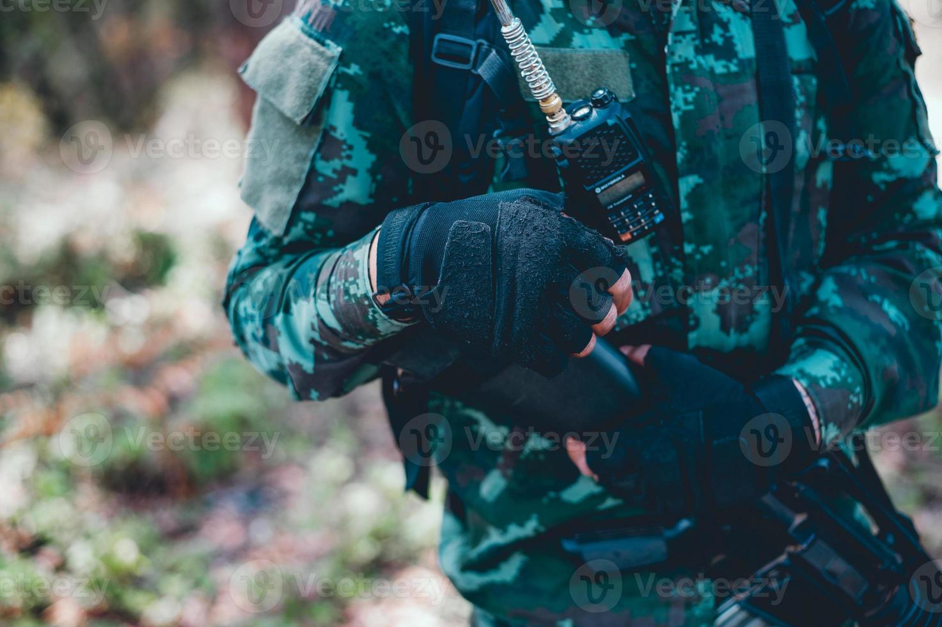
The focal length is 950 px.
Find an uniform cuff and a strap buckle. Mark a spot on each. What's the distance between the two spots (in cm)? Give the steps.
Uniform cuff: pixel (352, 297), depth ≈ 61.3 cm
Strap buckle: pixel (455, 51), depth ≈ 61.5 cm
Gap across the image ≈ 17.3 cm
Depth gap = 61.5 − 61.3 = 0.2 cm
Total distance = √(gap across the image² + depth gap²) = √(17.3² + 0.2²) = 17.3 cm
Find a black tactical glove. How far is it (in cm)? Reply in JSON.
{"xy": [497, 274], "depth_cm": 57.8}
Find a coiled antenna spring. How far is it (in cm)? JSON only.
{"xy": [532, 68], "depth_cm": 59.6}
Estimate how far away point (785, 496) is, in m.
0.695
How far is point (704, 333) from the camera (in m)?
0.678
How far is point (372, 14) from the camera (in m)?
0.622
